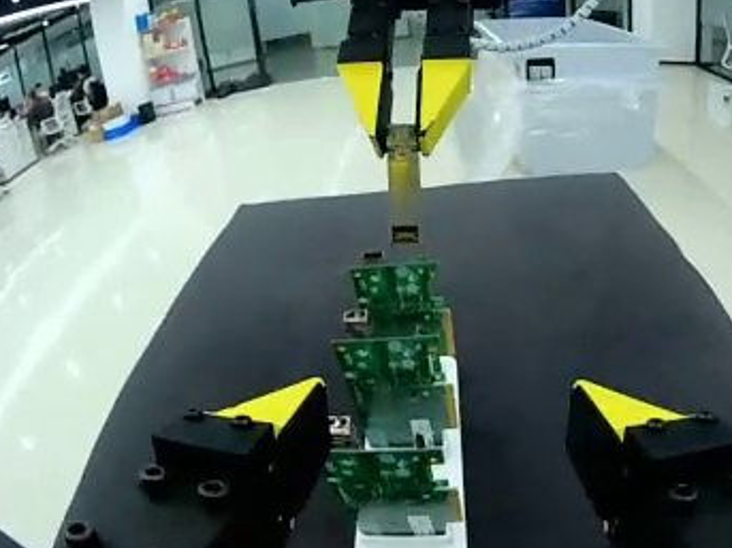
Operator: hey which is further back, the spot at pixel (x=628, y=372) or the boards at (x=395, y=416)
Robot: spot at pixel (x=628, y=372)
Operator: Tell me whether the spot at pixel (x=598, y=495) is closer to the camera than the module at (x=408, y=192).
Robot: Yes.
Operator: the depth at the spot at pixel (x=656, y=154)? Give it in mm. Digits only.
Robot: 2470
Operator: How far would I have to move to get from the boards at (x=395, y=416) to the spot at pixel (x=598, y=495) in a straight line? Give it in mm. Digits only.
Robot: 229
